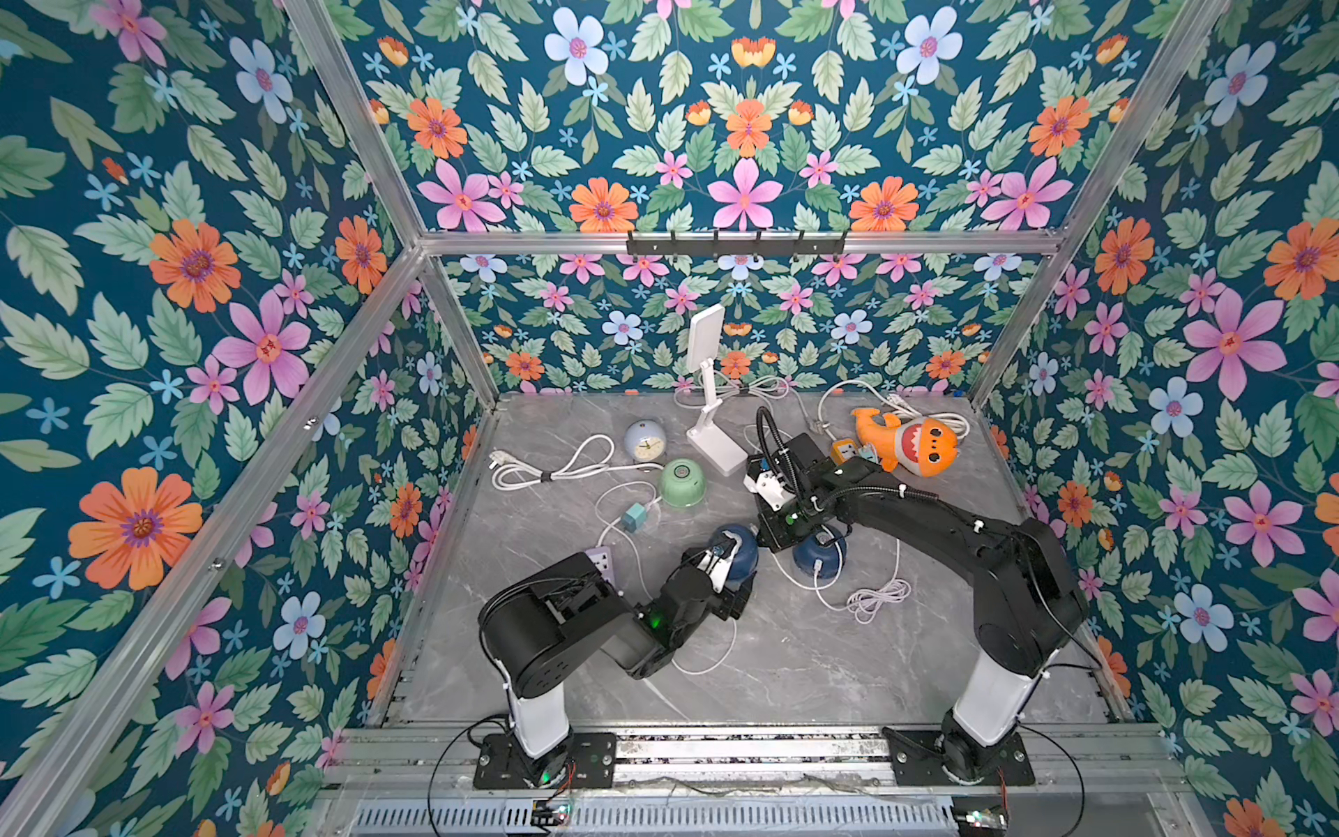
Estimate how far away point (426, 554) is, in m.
1.012
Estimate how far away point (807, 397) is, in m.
1.228
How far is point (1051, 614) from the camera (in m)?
0.444
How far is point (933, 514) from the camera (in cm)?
56.6
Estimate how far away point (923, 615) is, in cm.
89.5
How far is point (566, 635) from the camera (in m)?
0.483
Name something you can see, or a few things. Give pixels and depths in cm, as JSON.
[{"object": "green cordless meat grinder", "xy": [683, 481], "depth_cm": 94.5}, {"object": "round blue alarm clock", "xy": [645, 440], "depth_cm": 104.2}, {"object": "white purple strip cord", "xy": [593, 455], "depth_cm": 111.6}, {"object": "white folding desk lamp", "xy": [705, 330], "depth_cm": 86.7}, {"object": "white power strip cord", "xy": [898, 404], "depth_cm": 117.9}]
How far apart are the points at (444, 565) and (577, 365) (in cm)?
51.0
